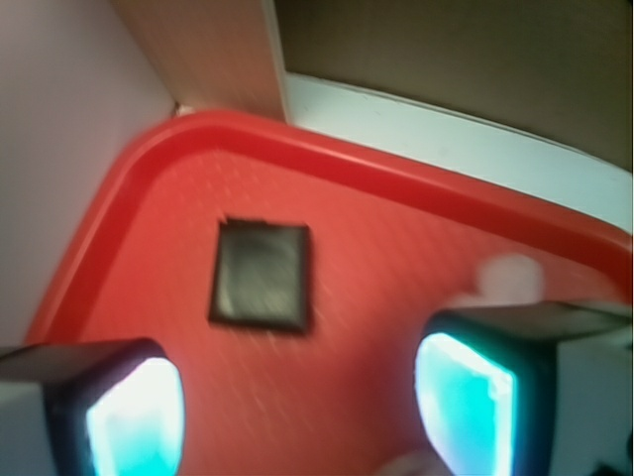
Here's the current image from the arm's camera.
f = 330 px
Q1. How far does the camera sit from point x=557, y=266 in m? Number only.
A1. 0.152

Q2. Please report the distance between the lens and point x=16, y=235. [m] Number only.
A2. 0.134

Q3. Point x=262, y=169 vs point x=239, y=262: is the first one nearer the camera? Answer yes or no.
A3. no

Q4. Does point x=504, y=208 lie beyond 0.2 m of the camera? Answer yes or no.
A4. no

